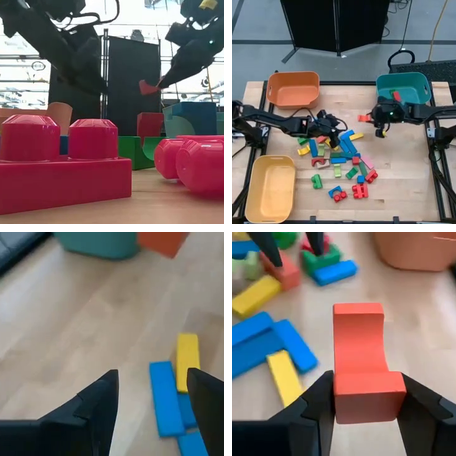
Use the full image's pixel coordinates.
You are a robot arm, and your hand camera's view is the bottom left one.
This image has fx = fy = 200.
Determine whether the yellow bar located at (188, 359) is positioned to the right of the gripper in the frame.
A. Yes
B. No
A
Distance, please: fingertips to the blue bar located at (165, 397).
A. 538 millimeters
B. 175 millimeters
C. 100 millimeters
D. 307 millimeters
C
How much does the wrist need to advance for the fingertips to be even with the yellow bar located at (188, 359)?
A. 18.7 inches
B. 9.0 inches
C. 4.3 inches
C
